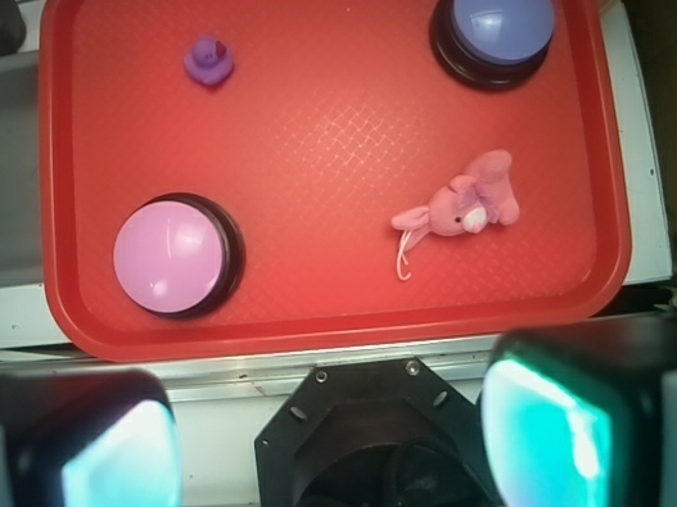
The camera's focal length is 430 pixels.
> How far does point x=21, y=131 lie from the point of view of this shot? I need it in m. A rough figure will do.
0.32m
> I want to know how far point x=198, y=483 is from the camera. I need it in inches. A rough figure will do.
12in
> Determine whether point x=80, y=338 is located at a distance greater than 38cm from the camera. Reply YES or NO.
NO
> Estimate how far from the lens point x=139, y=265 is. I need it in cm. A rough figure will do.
27cm
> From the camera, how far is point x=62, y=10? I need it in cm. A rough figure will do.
30cm
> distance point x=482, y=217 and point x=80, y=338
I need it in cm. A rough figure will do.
29cm
